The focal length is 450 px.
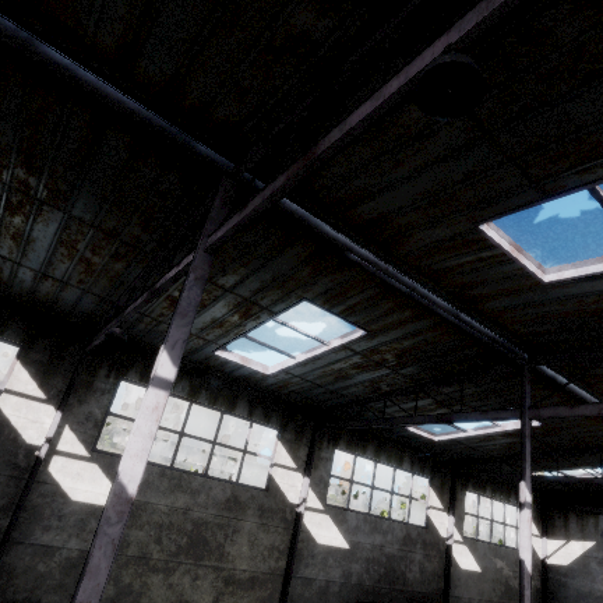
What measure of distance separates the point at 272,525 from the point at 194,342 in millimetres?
6629

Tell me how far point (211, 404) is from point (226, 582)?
5.23m

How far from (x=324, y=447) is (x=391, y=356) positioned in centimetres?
618

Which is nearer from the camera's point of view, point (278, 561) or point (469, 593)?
point (278, 561)

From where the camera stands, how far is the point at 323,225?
24.6 feet

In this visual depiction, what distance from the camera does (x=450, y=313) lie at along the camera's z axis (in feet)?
29.4

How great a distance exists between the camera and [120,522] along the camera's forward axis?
4.66 metres

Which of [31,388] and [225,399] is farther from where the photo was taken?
[225,399]

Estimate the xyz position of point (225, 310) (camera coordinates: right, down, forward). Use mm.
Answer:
(-1773, 244, 10612)

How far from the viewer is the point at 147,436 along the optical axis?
504cm

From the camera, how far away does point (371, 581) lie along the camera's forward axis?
15.7 meters

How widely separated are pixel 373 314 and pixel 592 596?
20647 mm

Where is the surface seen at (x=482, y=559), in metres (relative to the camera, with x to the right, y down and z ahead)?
(8.23, 11.73, 19.37)

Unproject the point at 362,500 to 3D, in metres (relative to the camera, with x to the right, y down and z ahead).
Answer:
(6.81, 22.20, 48.26)

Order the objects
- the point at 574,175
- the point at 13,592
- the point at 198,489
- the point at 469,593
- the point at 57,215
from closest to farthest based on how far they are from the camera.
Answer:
the point at 574,175
the point at 57,215
the point at 13,592
the point at 198,489
the point at 469,593

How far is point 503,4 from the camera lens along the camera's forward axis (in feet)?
8.82

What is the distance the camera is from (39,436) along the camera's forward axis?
1124 centimetres

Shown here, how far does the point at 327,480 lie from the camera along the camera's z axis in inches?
619

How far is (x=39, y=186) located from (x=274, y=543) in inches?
474

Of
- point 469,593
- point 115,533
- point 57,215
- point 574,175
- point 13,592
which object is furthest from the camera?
point 469,593

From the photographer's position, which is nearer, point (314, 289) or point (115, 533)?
point (115, 533)

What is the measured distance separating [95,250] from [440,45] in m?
7.98

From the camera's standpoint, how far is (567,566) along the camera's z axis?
2101 cm
